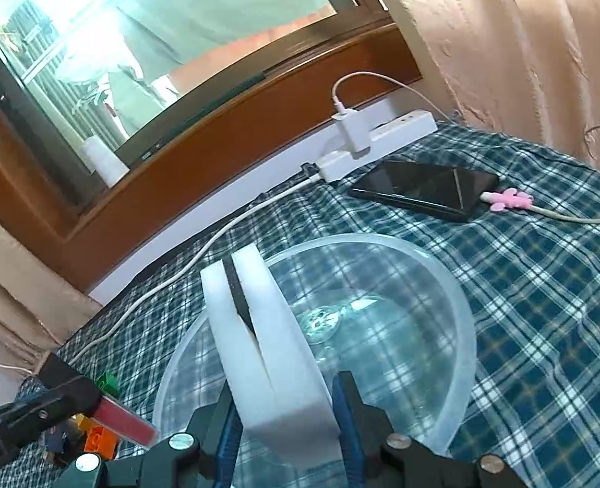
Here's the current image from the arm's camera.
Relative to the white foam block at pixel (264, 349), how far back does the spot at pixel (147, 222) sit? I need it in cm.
approximately 44.0 cm
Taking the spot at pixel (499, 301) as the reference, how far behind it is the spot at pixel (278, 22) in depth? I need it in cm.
approximately 119.4 cm
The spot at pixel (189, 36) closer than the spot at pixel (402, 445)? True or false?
false
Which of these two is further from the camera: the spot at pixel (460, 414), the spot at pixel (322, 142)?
the spot at pixel (322, 142)
